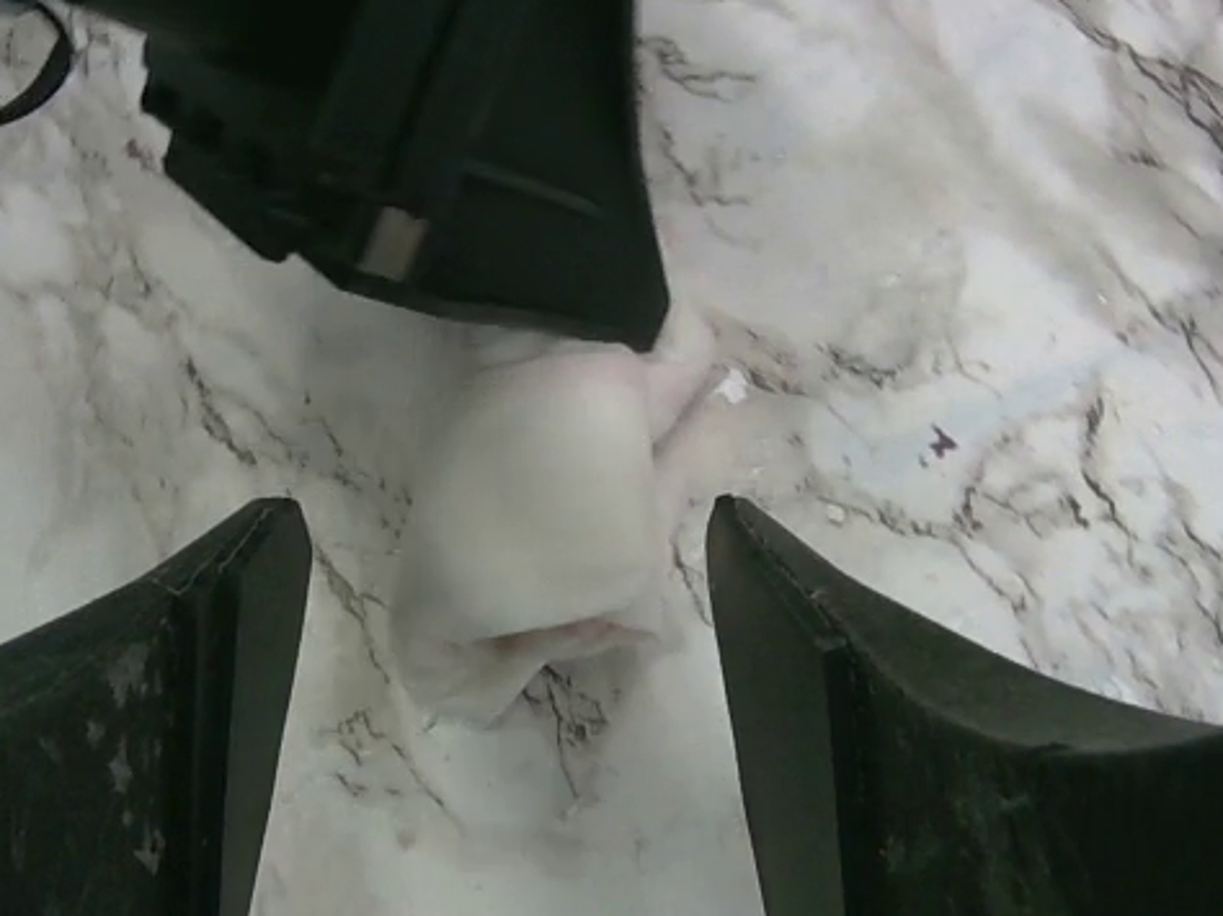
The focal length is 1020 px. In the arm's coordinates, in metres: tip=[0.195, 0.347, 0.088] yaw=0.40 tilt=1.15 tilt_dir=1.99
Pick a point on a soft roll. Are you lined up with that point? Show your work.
Soft roll: pixel (540, 527)
Where the gripper would land if it went straight down: (529, 556)
Gap right in the image: about 0.002 m
Gap up in the image: about 0.006 m
Image right, in the arm's axes = (cos(yaw), sin(yaw)) = (cos(0.40), sin(0.40)) = (0.921, 0.389)
Image up, in the arm's axes = (-sin(yaw), cos(yaw)) = (-0.389, 0.921)
Move = gap right * image right + gap up * image up = 0.002 * (0.921, 0.389) + 0.006 * (-0.389, 0.921) = (0.000, 0.006) m
Target = tip + move = (0.195, 0.347) + (0.000, 0.006) = (0.195, 0.353) m
Length of the move = sqrt(0.000^2 + 0.006^2) = 0.006 m
Lined up (within 0.02 m)? 0.006 < 0.02, so yes
